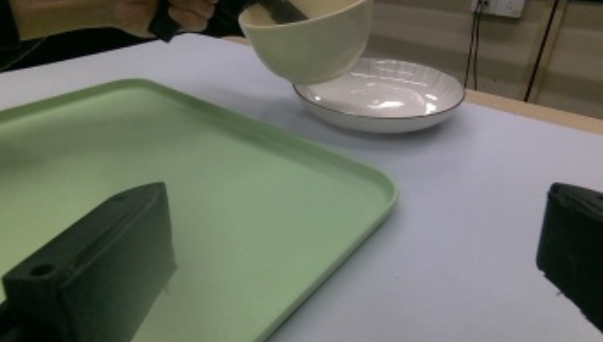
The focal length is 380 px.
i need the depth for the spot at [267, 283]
Roughly 8.4 in from the viewpoint.
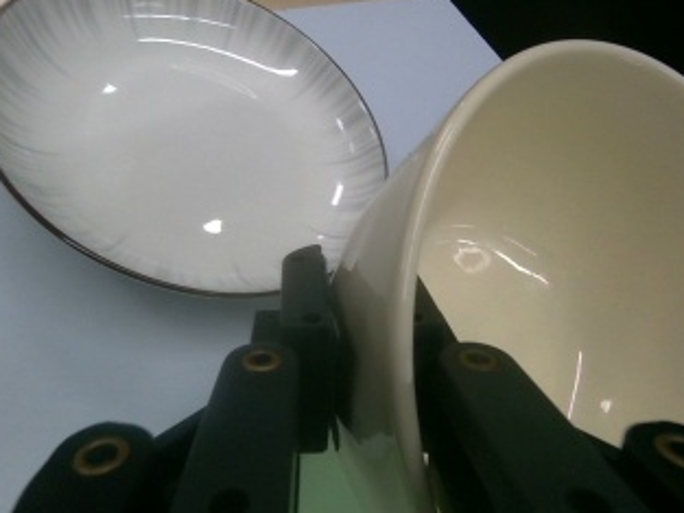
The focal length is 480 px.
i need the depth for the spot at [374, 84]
Roughly 12.8 in from the viewpoint.
